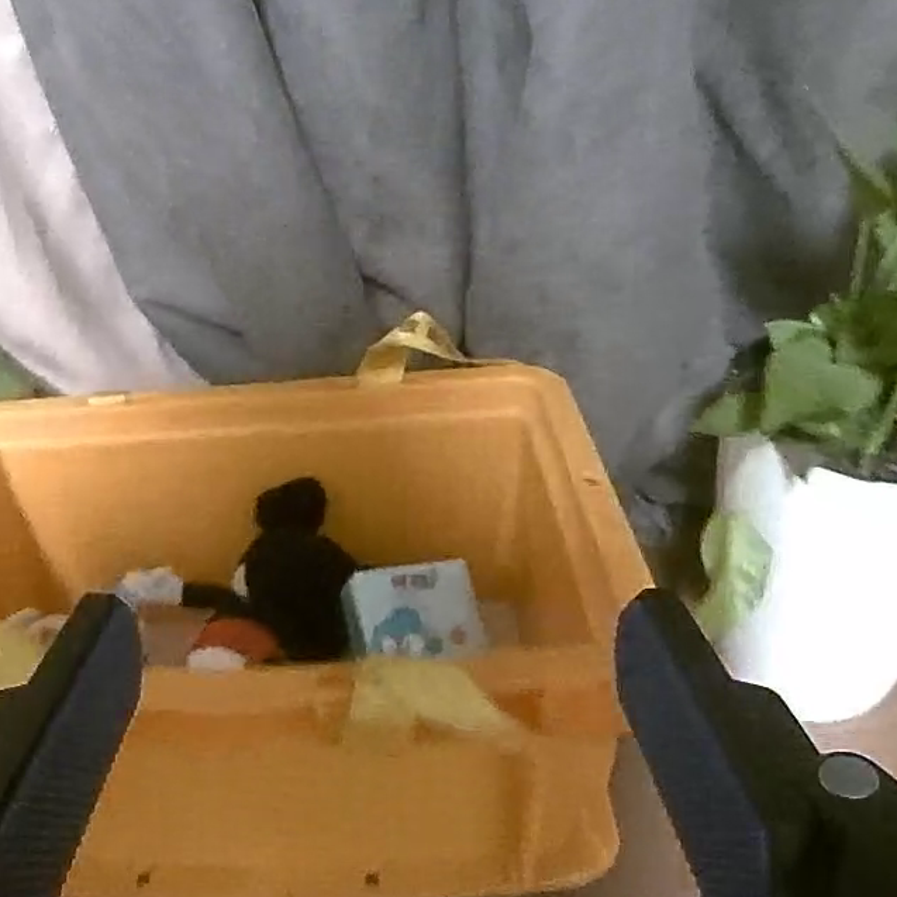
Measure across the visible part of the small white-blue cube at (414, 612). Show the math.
Physical size: about 5.4 cm
Edge pixels: (348, 620), (478, 606)
Apparent size = sqrt((478 - 348)^2 + (620 - 606)^2) = 131 px
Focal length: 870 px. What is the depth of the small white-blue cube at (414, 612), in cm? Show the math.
Depth = focal length * physical size / apparent size = 870 * 5.4 / 131 = 35.9 cm
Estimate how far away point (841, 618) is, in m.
0.31
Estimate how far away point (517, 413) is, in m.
0.39
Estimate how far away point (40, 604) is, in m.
0.41
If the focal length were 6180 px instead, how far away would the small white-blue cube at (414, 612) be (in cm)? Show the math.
Depth = focal length * physical size / apparent size = 6180 * 5.4 / 131 = 254.7 cm
